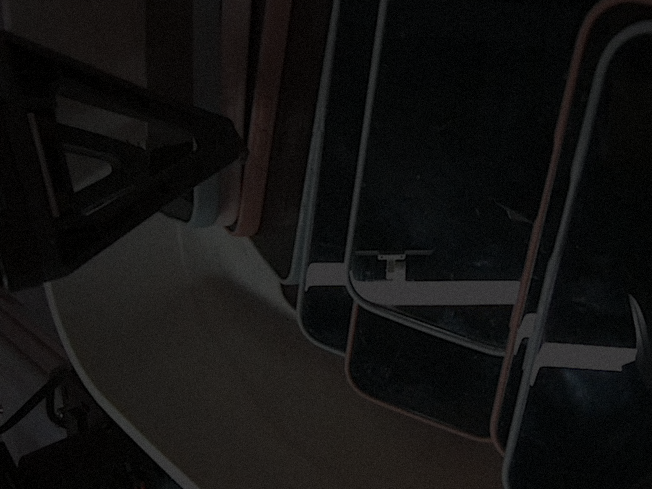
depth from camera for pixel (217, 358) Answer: Approx. 34 centimeters
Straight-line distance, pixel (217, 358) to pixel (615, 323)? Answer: Approx. 24 centimeters
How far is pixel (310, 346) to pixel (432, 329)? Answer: Approx. 12 centimeters
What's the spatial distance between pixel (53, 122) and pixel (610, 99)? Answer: Approx. 17 centimeters
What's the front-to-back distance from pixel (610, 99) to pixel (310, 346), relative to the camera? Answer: Approx. 18 centimeters
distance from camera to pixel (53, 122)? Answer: Approx. 21 centimeters
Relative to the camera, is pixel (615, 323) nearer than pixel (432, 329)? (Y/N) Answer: Y
